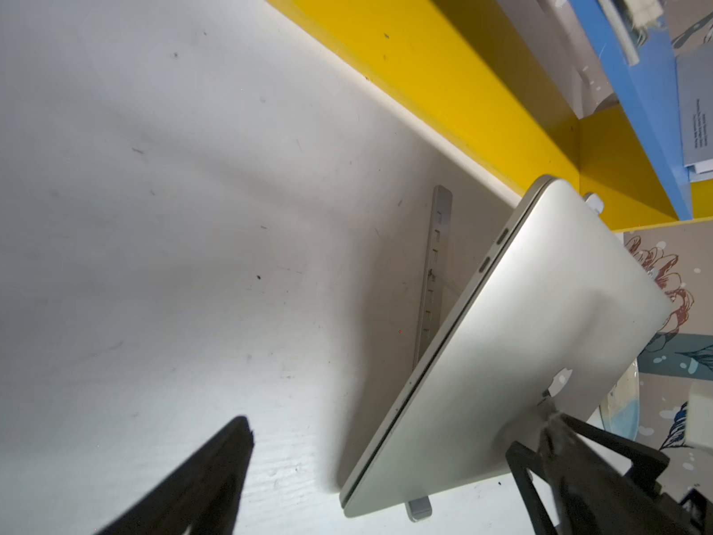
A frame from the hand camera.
The distance from the fingertips to the stand near (432, 278) is 18cm.
